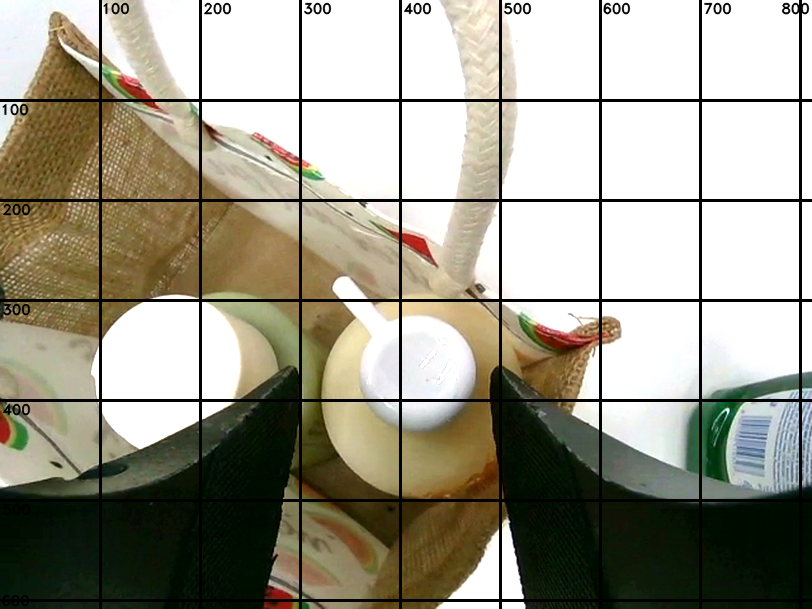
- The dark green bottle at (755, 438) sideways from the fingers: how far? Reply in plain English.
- 16.7 cm to the right, more or less.
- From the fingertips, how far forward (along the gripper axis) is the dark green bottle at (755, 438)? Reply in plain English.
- The dark green bottle at (755, 438) is 2.0 cm ahead.
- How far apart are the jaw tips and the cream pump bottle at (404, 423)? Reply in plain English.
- I estimate 2.1 cm.
